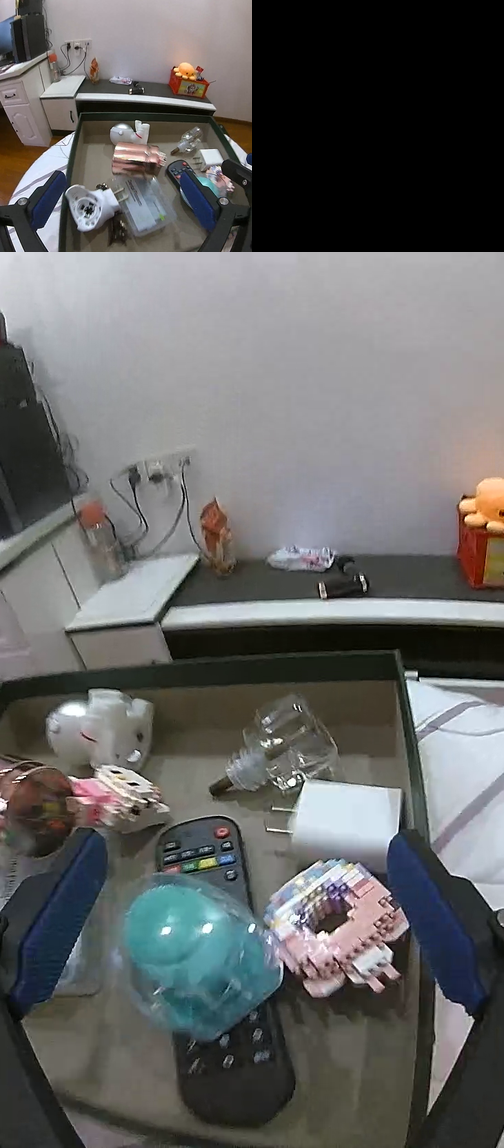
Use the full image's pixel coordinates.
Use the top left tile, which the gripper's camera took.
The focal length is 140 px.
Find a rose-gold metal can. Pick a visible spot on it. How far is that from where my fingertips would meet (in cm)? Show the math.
Where the fingertips would meet: at (121, 167), depth: about 13.1 cm
Rose-gold metal can: at (136, 161), depth: about 15.0 cm
Ahead = object depth - fingertip depth = 15.0 - 13.1 = 1.9 cm
Right of the fingertips: about 1.6 cm
Down from the fingertips: about -0.2 cm
Distance = sqrt(ahead^2 + right^2 + down^2) = sqrt(1.9^2 + 1.6^2 + (-0.2)^2) = 2.5 cm
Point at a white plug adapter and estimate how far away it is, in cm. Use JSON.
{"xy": [91, 205], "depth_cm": 14.1}
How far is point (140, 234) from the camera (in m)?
0.13
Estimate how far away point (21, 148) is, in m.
1.09
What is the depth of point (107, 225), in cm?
15.9
